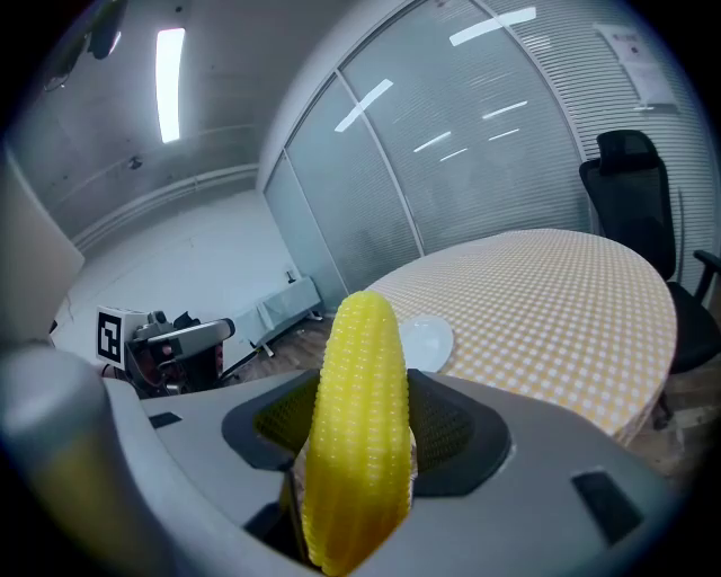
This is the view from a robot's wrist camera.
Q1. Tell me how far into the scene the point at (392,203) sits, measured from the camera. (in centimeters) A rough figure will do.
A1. In this image, the depth of the point at (392,203) is roughly 114 cm.

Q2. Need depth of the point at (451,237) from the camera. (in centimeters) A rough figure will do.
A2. The point at (451,237) is at a depth of 99 cm.

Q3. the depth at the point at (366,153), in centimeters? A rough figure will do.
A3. Seen from the camera, the point at (366,153) lies at a depth of 105 cm.

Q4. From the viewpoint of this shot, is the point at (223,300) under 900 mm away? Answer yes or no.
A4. No

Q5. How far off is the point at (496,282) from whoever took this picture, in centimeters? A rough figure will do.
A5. The point at (496,282) lies at roughly 38 cm from the camera.

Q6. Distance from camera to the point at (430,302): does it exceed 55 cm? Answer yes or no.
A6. No

